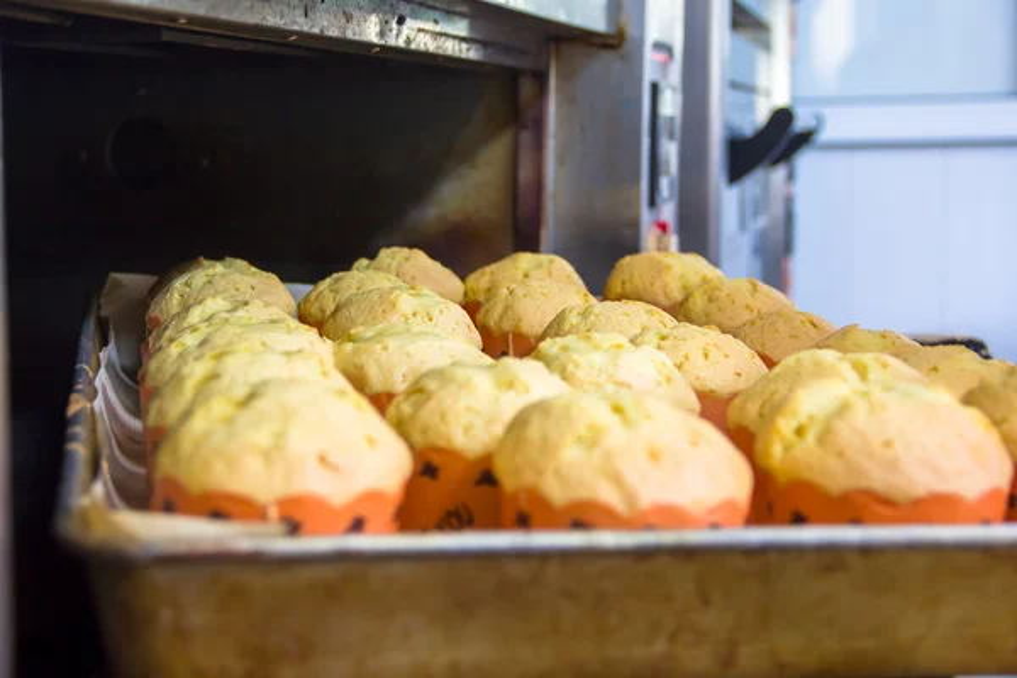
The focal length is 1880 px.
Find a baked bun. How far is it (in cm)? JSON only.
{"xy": [285, 458], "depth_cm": 52.5}
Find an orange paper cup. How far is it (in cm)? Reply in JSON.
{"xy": [875, 507], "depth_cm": 54.6}
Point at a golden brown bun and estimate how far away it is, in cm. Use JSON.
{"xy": [619, 453], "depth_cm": 53.6}
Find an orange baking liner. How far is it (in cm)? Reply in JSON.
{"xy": [285, 509], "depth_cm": 52.2}
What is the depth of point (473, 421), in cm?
58.4
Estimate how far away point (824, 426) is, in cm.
56.5
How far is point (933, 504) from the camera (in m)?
0.543
